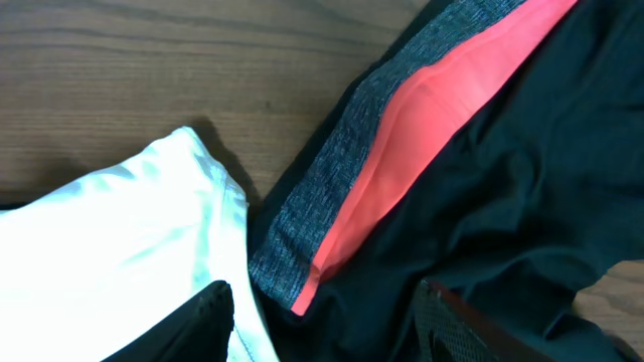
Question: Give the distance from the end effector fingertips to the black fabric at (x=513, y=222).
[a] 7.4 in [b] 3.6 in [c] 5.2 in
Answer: a

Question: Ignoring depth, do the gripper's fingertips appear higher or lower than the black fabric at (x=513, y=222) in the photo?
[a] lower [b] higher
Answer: a

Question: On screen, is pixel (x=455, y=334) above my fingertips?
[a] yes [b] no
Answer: b

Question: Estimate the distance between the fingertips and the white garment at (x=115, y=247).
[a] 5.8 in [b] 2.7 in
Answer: a

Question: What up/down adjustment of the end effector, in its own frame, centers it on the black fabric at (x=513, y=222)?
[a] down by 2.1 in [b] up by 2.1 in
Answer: a

